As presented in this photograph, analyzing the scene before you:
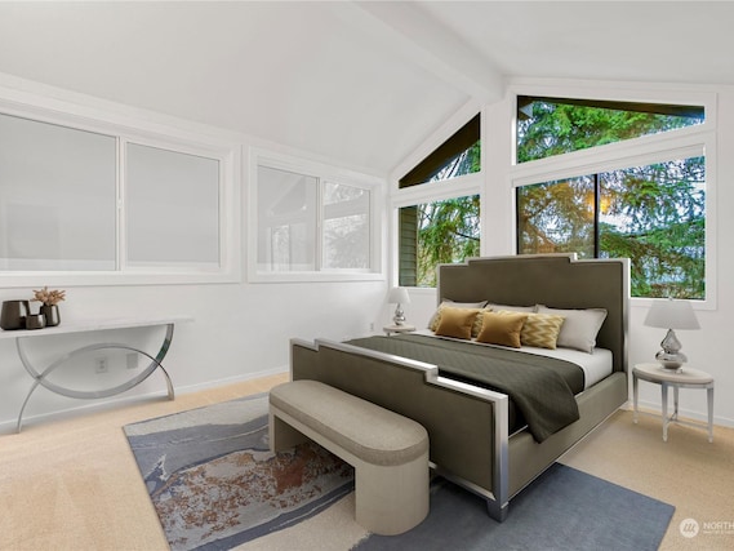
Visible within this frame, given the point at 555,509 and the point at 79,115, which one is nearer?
the point at 555,509

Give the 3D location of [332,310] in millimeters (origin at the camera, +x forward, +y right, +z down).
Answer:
(4893, -456, 455)

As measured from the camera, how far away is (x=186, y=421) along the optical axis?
9.68 feet

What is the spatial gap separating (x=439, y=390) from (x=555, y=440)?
0.83 metres

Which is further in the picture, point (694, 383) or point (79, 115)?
point (79, 115)

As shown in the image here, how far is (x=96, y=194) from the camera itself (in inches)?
129

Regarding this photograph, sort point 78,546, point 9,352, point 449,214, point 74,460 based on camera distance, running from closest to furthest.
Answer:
point 78,546
point 74,460
point 9,352
point 449,214

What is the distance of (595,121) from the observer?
12.1ft

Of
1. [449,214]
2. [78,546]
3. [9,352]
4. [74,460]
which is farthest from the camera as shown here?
[449,214]

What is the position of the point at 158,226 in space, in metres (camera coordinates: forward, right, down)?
(3.63, -2.04, -0.48)

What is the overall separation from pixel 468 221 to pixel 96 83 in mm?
4058

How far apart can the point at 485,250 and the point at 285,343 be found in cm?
259

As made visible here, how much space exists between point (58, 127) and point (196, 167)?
43.9 inches

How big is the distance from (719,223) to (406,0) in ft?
9.75

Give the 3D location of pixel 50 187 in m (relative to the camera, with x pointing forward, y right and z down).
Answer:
(3.08, -2.62, -0.73)

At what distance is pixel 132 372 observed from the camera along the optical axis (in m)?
3.40

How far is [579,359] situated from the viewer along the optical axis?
2746mm

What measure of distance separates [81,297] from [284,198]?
2.26 m

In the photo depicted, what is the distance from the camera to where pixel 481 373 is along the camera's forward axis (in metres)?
2.17

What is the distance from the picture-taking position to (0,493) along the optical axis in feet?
6.53

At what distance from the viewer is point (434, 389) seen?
1.93 metres

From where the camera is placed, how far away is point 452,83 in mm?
3773

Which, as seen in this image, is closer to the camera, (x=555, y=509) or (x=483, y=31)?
(x=555, y=509)
